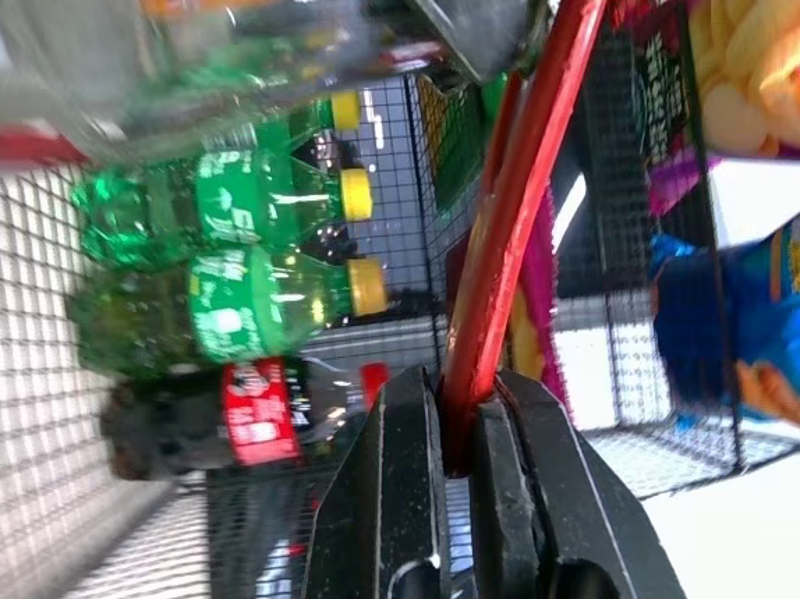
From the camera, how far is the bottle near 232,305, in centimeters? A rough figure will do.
27
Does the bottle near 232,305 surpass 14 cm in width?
Nope
